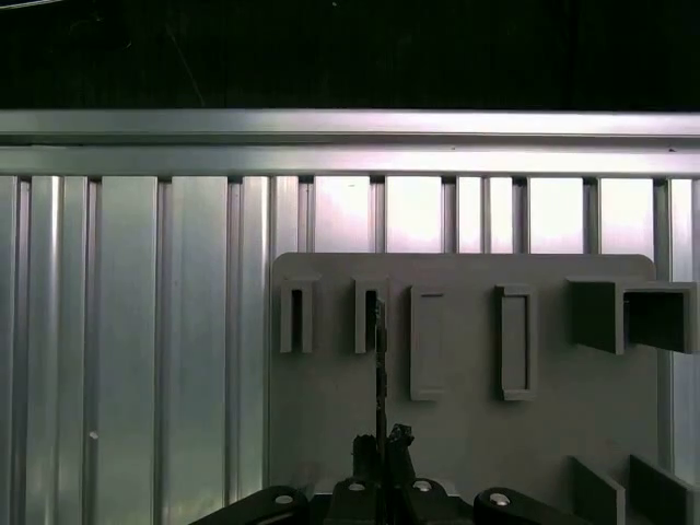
Question: Based on this photo, what's the distance between the surface at (463, 420) and the surface at (515, 23) in inches?
Answer: around 42.8 inches

Question: Of the surface at (508, 100) and the surface at (206, 478), which has the smaller depth?
Answer: the surface at (206, 478)

Question: i need the depth for the surface at (515, 23)
Use inches.
Answer: around 40.2 inches

Question: Compute the depth of the surface at (463, 420) in camera coordinates. Use inches.
Answer: around 9.0 inches

